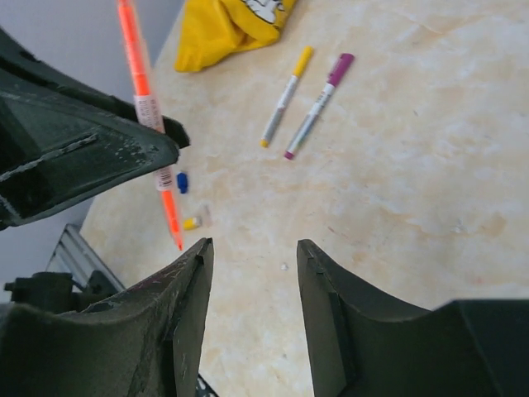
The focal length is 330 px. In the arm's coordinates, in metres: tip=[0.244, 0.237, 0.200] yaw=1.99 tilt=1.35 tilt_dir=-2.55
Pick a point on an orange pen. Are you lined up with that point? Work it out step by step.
Orange pen: at (147, 107)
Spot straight below the gripper: (384, 293)
Offset right in the image ≈ -0.018 m
Offset up in the image ≈ 0.052 m
Image right, in the arm's axes = (cos(yaw), sin(yaw)) = (cos(1.99), sin(1.99)) = (-0.407, 0.913)
Image up, in the arm's axes = (-sin(yaw), cos(yaw)) = (-0.913, -0.407)
Move = offset right × image right + offset up × image up = -0.018 × (-0.407, 0.913) + 0.052 × (-0.913, -0.407) = (-0.040, -0.038) m
Goal = tip + move = (0.244, 0.237) + (-0.040, -0.038) = (0.204, 0.199) m
Length of the move = √((-0.040)² + (-0.038)²) = 0.055 m
Lined up (within 0.02 m)? 0.055 ≥ 0.02, so no
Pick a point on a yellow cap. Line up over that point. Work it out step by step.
Yellow cap: at (307, 53)
Spot straight below the gripper: (384, 293)
Offset right in the image ≈ -0.045 m
Offset up in the image ≈ 0.302 m
Image right, in the arm's axes = (cos(yaw), sin(yaw)) = (cos(1.99), sin(1.99)) = (-0.407, 0.913)
Image up, in the arm's axes = (-sin(yaw), cos(yaw)) = (-0.913, -0.407)
Move = offset right × image right + offset up × image up = -0.045 × (-0.407, 0.913) + 0.302 × (-0.913, -0.407) = (-0.257, -0.164) m
Goal = tip + move = (0.244, 0.237) + (-0.257, -0.164) = (-0.013, 0.073) m
Length of the move = √((-0.257)² + (-0.164)²) = 0.305 m
Lined up before the move (within 0.02 m)? 0.305 ≥ 0.02, so no
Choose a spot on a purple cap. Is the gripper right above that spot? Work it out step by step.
Purple cap: at (345, 59)
Spot straight below the gripper: (384, 293)
Offset right in the image ≈ 0.003 m
Offset up in the image ≈ 0.259 m
Image right, in the arm's axes = (cos(yaw), sin(yaw)) = (cos(1.99), sin(1.99)) = (-0.407, 0.913)
Image up, in the arm's axes = (-sin(yaw), cos(yaw)) = (-0.913, -0.407)
Move = offset right × image right + offset up × image up = 0.003 × (-0.407, 0.913) + 0.259 × (-0.913, -0.407) = (-0.238, -0.103) m
Goal = tip + move = (0.244, 0.237) + (-0.238, -0.103) = (0.006, 0.134) m
Length of the move = √((-0.238)² + (-0.103)²) = 0.259 m
Lined up (within 0.02 m)? 0.259 ≥ 0.02, so no
